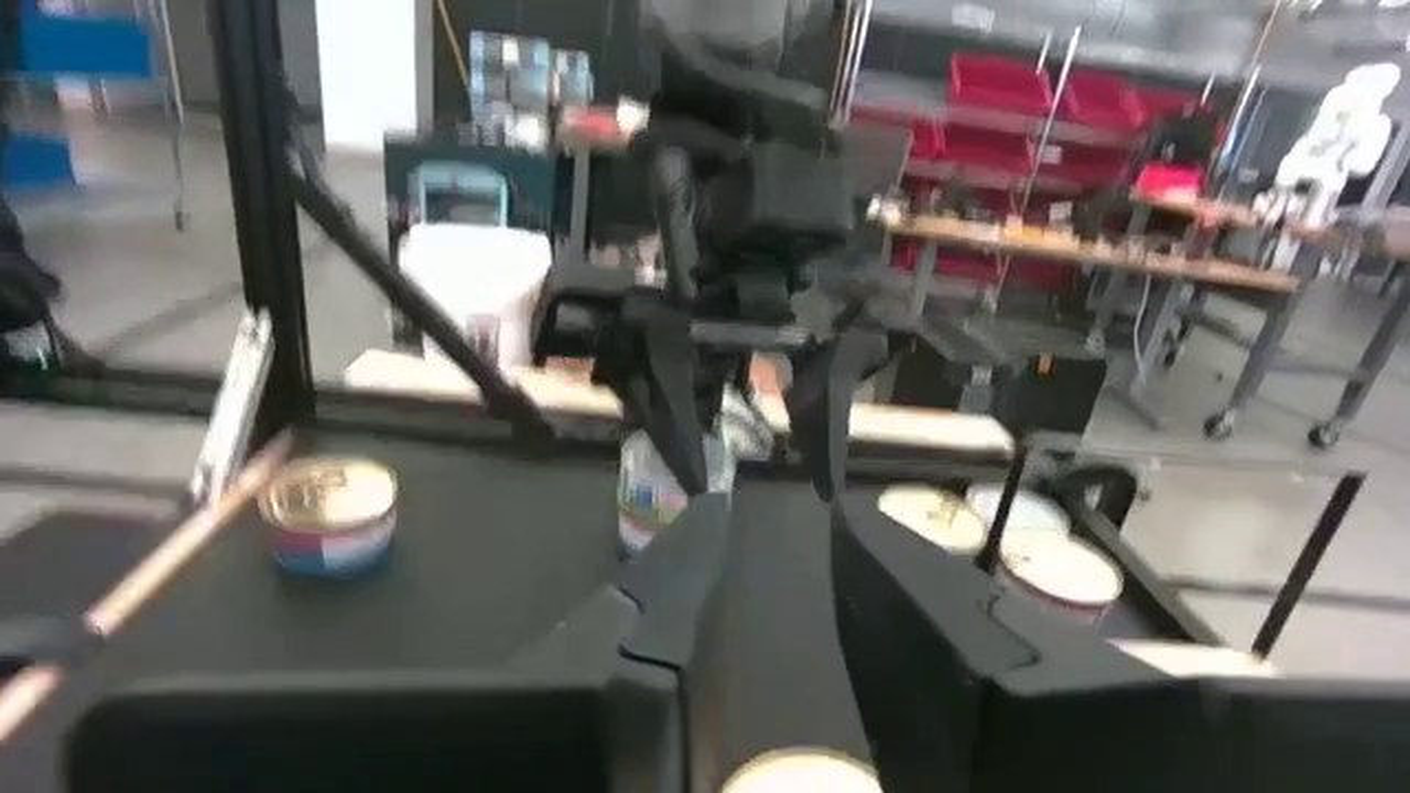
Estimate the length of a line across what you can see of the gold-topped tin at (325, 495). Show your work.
Physical size ~ 8.5 cm
Edge pixels: (263, 495), (395, 495)
Apparent size = 395 - 263 = 132 px
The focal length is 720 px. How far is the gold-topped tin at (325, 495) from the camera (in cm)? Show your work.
Depth = focal length * physical size / apparent size = 720 * 8.5 / 132 = 46.4 cm
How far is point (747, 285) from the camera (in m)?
0.325
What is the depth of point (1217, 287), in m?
3.375
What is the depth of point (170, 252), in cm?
332.2
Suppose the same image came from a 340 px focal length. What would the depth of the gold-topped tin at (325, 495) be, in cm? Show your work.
Depth = focal length * physical size / apparent size = 340 * 8.5 / 132 = 21.9 cm
